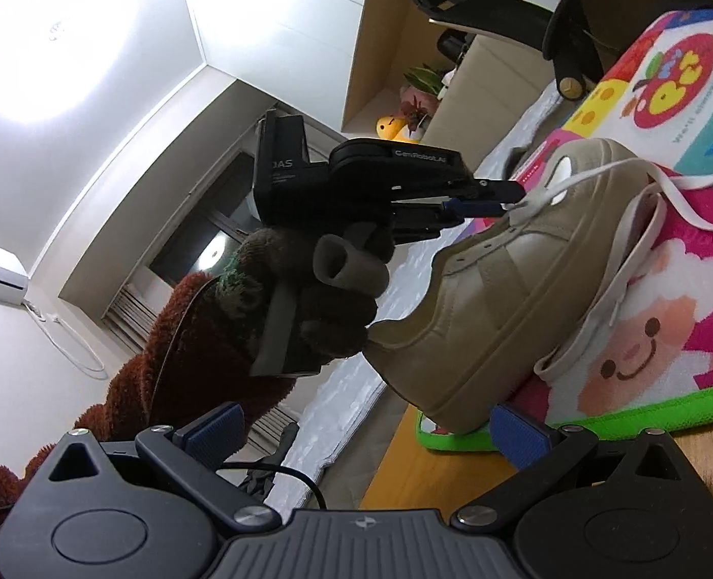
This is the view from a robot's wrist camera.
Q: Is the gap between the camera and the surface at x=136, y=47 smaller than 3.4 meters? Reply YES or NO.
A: YES
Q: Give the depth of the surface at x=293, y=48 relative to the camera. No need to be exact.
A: Maybe 2.0 meters.
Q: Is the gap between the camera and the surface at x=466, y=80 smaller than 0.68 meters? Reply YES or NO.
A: NO
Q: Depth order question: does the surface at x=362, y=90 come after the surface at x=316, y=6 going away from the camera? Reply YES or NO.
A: YES
